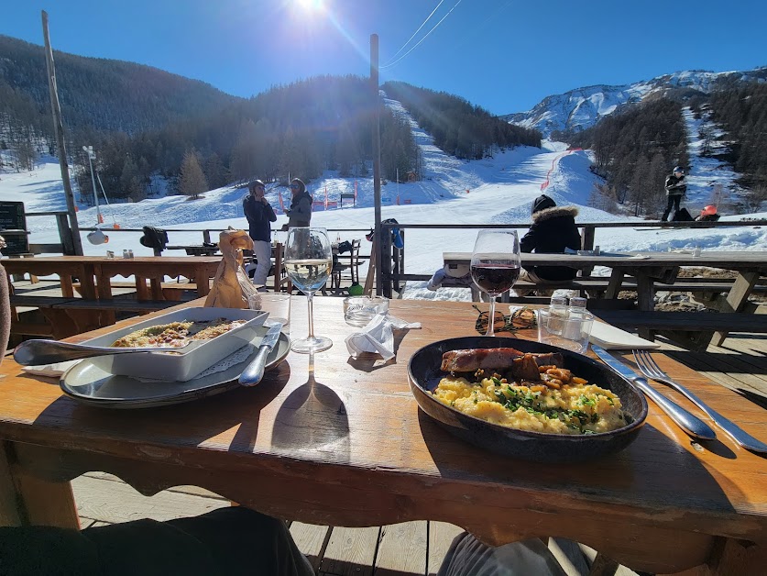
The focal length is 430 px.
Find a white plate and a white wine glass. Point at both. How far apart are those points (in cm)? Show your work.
White plate: pixel (156, 392), depth ≈ 47.4 cm
White wine glass: pixel (309, 276), depth ≈ 66.6 cm
Offset across the image ≈ 18.9 cm
Depth offset = 66.6 − 47.4 = 19.2 cm
Straight-line distance = √(offset across the image² + depth offset²) = √(18.9² + 19.2²) = 26.9 cm
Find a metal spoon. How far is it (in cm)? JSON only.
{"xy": [78, 351], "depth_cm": 43.6}
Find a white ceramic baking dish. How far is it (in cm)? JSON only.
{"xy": [183, 357], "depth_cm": 47.4}
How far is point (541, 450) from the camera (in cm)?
35.4
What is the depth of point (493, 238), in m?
0.685
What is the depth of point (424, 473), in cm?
38.5
